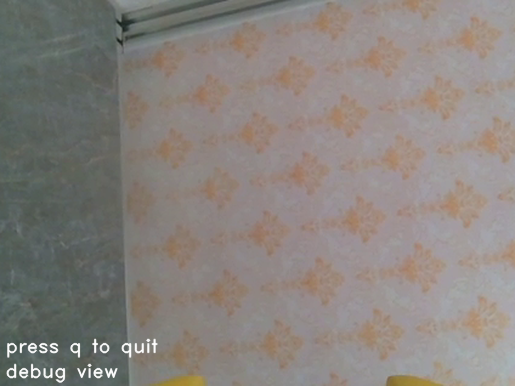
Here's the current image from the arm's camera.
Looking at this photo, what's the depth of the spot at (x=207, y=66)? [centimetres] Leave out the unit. 71.2
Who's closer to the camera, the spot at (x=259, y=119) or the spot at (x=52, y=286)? spot at (x=52, y=286)
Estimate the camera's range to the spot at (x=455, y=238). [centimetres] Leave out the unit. 56.0
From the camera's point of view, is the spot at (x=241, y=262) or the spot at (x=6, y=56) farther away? spot at (x=241, y=262)
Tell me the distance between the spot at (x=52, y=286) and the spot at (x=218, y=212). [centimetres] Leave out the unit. 25.3
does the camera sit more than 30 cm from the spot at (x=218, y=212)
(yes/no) yes
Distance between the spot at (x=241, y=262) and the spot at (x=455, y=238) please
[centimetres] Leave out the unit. 27.0
